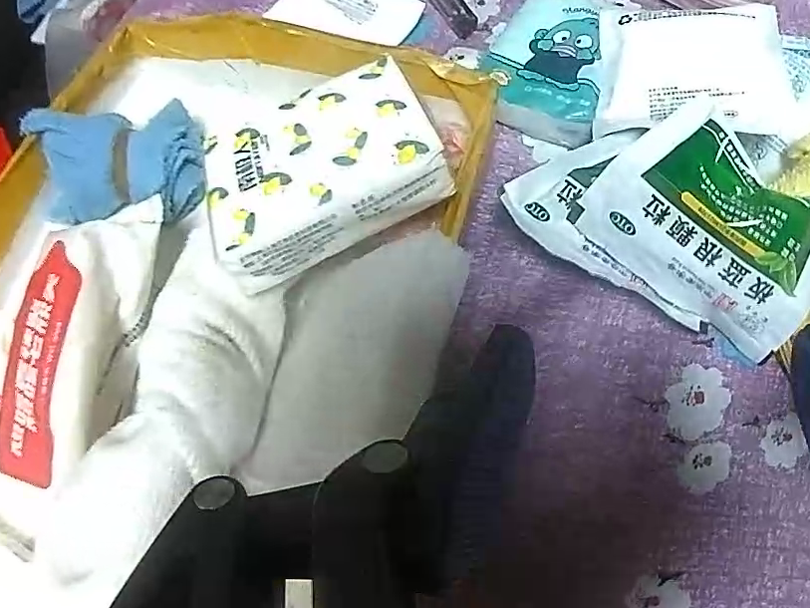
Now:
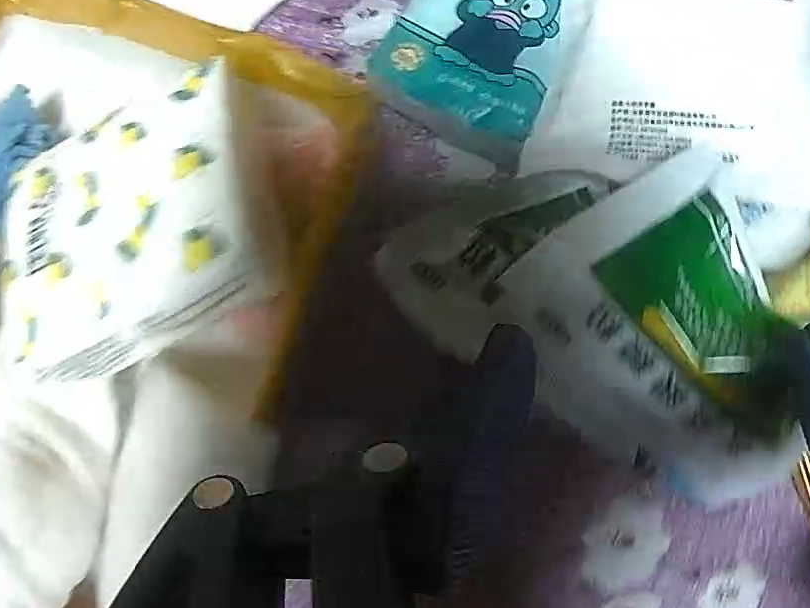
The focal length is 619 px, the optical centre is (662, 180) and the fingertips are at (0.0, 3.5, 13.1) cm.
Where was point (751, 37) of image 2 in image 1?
[732, 43]
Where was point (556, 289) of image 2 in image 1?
[622, 195]
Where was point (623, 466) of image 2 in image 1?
[689, 333]
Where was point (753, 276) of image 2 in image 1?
[752, 173]
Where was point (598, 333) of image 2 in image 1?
[654, 219]
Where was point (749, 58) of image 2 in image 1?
[733, 56]
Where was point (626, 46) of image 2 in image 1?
[651, 56]
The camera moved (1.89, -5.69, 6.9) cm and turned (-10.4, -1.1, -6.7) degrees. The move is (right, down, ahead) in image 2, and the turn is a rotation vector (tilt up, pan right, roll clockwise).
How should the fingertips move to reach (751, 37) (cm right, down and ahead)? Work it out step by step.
Match in image 1: (732, 43)
Lens distortion: small
Corrected for the turn = (732, 43) rotated by (10.4, 1.1, 6.7) degrees = (772, -71)
Disparity in y = -71 - 37 = -108 px
Pixels from centre = -71 - 180 = -251 px
Depth = (focal length × move down - pixels from centre × move ahead) / disparity = (619 × (-5.69) - (-251) × 6.9) / (-108) = (-3522.11 - (-1731.9)) / (-108) = -1790.21 / (-108) = 16.6 cm
Right of the camera = (x - centre x) × depth / focal length = (751 - 662) × 16.6 / 619 = 2.4 cm
Down from the camera = (y - centre y) × depth / focal length = (37 - 180) × 16.6 / 619 = -3.8 cm
Offset = (right, down, depth) - fingertips = (2.4, -3.8, 16.6) - (0.0, 3.5, 13.1) = (2.4, -7.3, 3.5) cm
Would closing now pinch that exact spot? no
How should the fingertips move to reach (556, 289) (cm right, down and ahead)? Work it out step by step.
Match in image 1: (622, 195)
Lens distortion: small
Corrected for the turn = (622, 195) rotated by (10.4, 1.1, 6.7) degrees = (639, 78)
Disparity in y = 78 - 289 = -211 px
Pixels from centre = 78 - 180 = -102 px
Depth = (focal length × move down - pixels from centre × move ahead) / disparity = (619 × (-5.69) - (-102) × 6.9) / (-211) = (-3522.11 - (-703.8)) / (-211) = -2818.31 / (-211) = 13.4 cm
Right of the camera = (x - centre x) × depth / focal length = (556 - 662) × 13.4 / 619 = -2.3 cm
Down from the camera = (y - centre y) × depth / focal length = (289 - 180) × 13.4 / 619 = 2.4 cm
Offset = (right, down, depth) - fingertips = (-2.3, 2.4, 13.4) - (0.0, 3.5, 13.1) = (-2.3, -1.1, 0.3) cm
Would closing now pinch that exact spot? maybe
